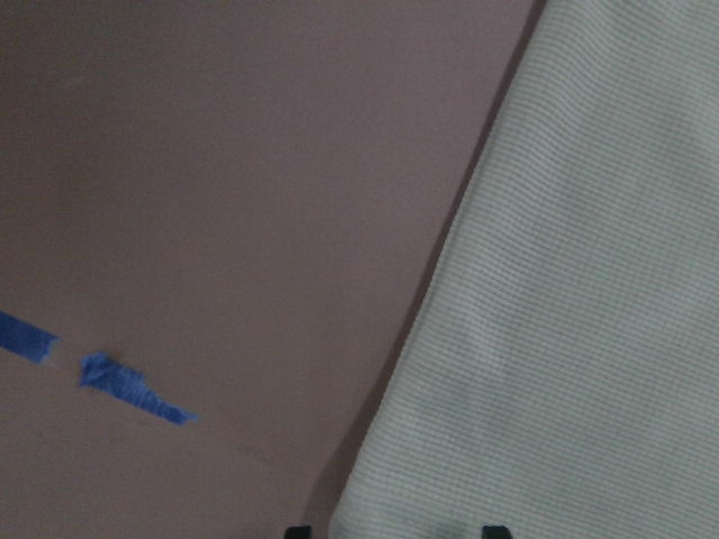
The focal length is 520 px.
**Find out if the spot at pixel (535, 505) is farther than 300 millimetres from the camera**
no

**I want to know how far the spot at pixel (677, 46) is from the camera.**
164 millimetres

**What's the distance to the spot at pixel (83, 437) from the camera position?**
163 millimetres

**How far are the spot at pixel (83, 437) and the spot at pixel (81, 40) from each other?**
121 millimetres

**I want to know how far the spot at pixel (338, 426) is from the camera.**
166 millimetres

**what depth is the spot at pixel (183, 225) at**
160 millimetres

